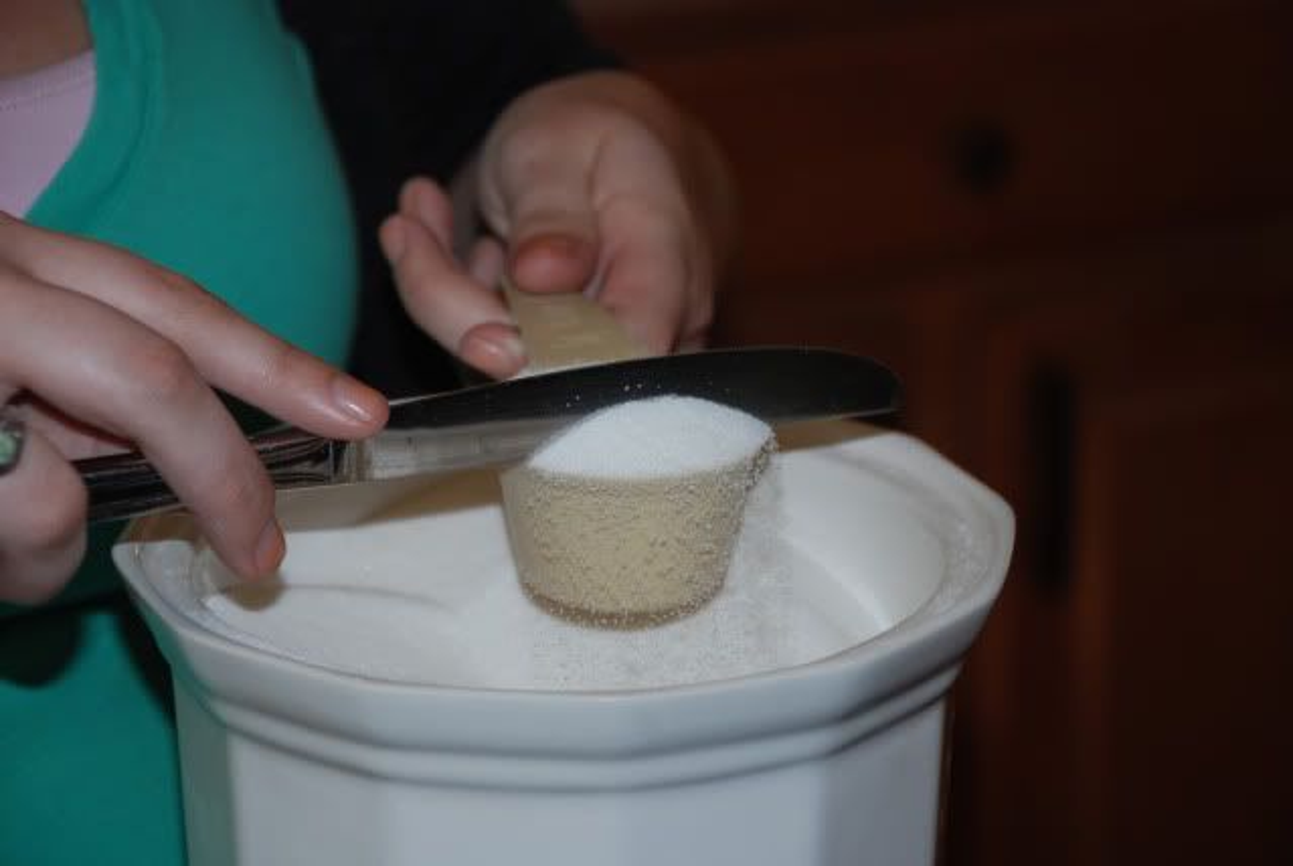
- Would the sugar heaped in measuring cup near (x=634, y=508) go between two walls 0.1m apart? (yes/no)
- yes
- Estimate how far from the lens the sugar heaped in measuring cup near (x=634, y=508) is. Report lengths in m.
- 0.624m
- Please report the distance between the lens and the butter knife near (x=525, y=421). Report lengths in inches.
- 24.7in
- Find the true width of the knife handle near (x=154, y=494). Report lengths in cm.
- 1.6cm
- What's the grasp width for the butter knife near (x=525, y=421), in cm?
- 1.8cm
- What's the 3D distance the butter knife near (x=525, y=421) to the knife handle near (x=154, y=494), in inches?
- 3.7in
